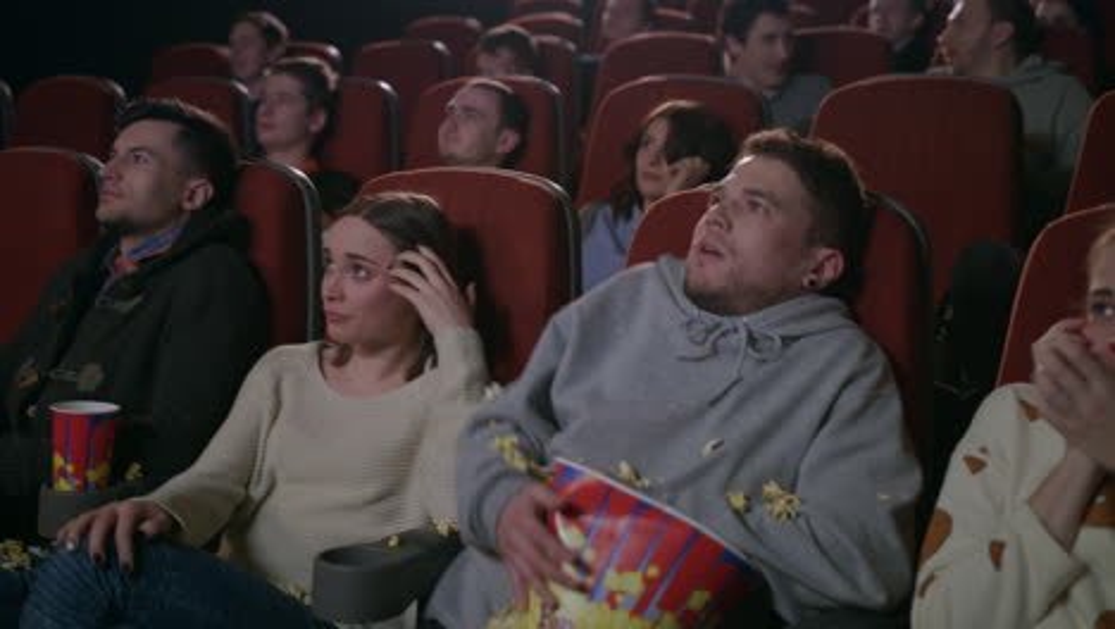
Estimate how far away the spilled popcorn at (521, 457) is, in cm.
143.6
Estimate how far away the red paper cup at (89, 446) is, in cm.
155.7
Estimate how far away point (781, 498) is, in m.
1.340
